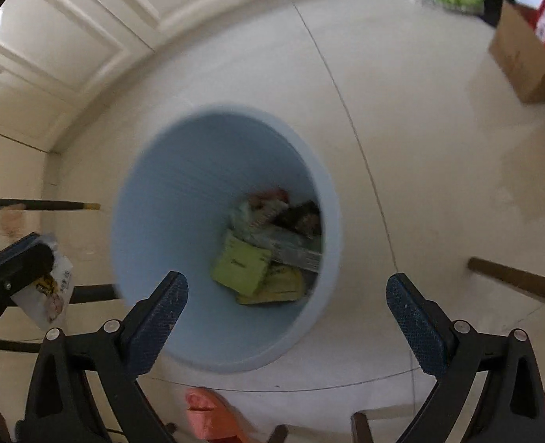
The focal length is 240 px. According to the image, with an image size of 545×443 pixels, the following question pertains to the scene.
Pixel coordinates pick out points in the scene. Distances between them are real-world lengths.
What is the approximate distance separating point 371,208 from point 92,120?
1.054 meters

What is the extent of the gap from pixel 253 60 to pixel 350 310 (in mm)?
601

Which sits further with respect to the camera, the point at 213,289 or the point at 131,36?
the point at 131,36

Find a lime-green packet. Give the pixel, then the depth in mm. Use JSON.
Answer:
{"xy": [240, 264], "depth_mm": 368}

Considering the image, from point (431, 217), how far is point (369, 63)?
0.352 m

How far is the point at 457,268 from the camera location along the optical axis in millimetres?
334

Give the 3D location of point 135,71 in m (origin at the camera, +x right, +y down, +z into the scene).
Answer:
(-0.484, -0.506, 0.622)

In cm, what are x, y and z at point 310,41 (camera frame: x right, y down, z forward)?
(8.6, -43.3, 46.6)

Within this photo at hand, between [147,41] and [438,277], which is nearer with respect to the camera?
[438,277]

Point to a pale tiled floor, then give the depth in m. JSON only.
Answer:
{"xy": [425, 150], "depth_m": 0.379}

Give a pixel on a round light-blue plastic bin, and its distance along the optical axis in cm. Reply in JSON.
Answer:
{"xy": [162, 197], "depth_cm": 29.5}

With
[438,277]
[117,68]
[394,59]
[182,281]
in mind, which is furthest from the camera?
[117,68]

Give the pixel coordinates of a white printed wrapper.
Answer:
[53, 296]

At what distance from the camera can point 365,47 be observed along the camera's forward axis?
16.75 inches

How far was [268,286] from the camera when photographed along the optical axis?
1.190ft

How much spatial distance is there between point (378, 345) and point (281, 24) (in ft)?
2.580

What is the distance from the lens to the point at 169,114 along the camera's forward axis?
0.576 meters

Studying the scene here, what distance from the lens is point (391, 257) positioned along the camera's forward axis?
385mm

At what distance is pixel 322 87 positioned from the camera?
0.449 m

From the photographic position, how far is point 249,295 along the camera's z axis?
35.5cm

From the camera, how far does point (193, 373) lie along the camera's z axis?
18.99 inches
